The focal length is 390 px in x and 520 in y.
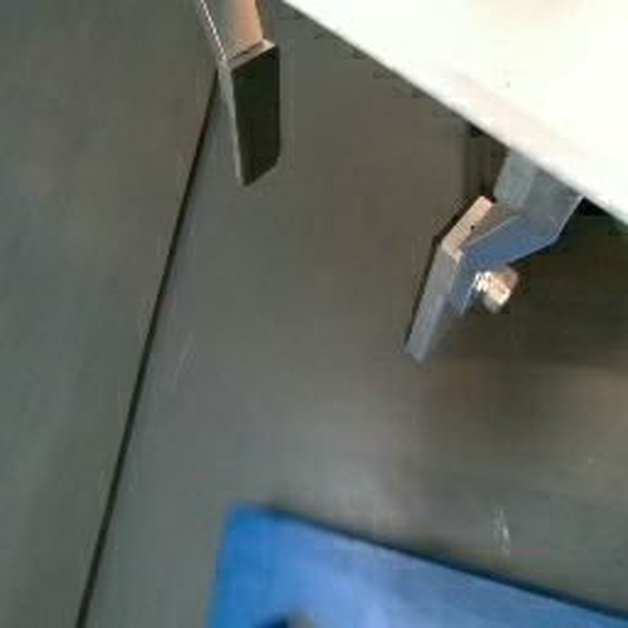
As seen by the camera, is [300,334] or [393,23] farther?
[300,334]

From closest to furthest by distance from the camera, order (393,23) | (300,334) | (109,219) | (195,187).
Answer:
(393,23)
(300,334)
(109,219)
(195,187)

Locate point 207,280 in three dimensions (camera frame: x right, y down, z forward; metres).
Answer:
(-0.073, -0.020, 0.281)

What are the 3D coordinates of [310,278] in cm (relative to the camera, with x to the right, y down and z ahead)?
(0.2, -1.9, 25.8)

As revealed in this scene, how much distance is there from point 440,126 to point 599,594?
217 mm

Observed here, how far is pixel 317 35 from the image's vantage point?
0.319 m

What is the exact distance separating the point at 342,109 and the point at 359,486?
0.205 meters

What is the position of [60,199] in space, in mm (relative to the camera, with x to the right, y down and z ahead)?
(-165, -59, 254)

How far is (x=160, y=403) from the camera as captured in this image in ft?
0.865

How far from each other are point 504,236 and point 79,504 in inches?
10.30

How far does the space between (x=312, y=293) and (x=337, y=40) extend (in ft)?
0.553

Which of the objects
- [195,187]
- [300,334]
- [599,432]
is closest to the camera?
[599,432]

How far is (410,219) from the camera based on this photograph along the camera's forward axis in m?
0.250

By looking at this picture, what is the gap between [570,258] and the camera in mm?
215

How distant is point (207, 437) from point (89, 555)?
0.091m

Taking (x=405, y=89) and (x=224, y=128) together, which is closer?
(x=405, y=89)

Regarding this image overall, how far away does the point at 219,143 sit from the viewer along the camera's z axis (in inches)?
12.42

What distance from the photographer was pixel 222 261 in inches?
11.13

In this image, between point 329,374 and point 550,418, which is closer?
point 550,418

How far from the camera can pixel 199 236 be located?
29.5 centimetres

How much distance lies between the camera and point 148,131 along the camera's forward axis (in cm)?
29.4

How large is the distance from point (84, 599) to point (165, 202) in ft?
0.683

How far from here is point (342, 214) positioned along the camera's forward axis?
0.266m
